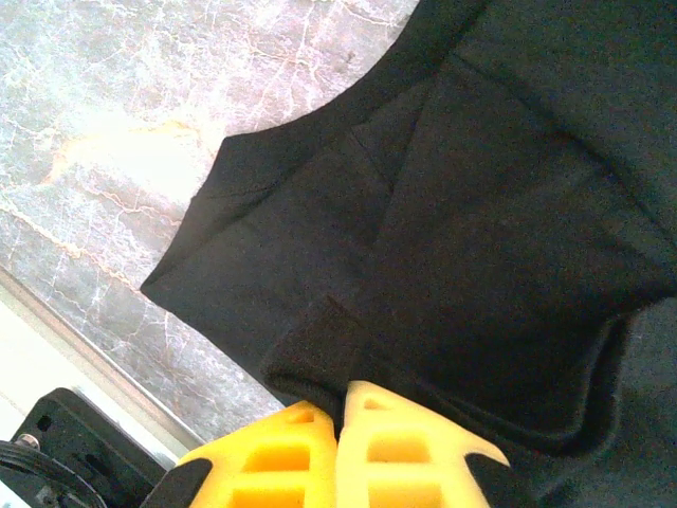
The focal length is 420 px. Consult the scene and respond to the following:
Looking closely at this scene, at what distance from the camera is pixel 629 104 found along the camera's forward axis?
5.19 inches

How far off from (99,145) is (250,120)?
0.071 metres

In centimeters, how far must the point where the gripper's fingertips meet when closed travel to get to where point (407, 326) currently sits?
7.2

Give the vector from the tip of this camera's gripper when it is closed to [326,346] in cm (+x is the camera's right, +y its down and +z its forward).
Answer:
(-0.3, -1.4, 0.2)

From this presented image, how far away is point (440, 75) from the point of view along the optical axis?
0.147 metres

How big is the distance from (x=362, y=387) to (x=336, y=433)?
17 mm

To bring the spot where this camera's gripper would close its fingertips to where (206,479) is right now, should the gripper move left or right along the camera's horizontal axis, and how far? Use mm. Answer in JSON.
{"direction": "left", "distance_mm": 19}

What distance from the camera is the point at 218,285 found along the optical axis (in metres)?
0.178

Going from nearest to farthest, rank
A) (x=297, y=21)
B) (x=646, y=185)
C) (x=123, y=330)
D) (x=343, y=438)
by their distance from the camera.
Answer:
1. (x=343, y=438)
2. (x=646, y=185)
3. (x=297, y=21)
4. (x=123, y=330)

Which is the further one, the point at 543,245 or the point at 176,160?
the point at 176,160

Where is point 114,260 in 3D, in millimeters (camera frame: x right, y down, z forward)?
(-102, 3, 193)

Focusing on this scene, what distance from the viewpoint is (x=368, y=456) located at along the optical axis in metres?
0.066

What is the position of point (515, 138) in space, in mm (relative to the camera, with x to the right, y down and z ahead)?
(64, -41, 145)

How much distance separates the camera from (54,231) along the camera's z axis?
196 millimetres

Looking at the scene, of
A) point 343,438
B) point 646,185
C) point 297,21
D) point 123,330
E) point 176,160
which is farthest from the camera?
point 123,330

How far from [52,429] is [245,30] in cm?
21.7

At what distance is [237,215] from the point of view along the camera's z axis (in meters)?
0.175

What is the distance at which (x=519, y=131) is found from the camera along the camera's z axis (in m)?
0.145

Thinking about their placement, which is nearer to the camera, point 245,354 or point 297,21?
point 297,21

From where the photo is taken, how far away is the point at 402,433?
0.233ft

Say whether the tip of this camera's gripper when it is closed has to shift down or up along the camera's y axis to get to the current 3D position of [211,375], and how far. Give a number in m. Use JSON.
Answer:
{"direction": "down", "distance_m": 0.022}

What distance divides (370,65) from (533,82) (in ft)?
0.187

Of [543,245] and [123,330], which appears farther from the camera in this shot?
[123,330]

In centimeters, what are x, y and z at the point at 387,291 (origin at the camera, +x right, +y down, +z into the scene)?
(2.1, 1.4, 16.1)

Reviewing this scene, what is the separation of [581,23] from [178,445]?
0.801 feet

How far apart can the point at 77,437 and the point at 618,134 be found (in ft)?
0.892

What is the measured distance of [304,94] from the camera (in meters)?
0.161
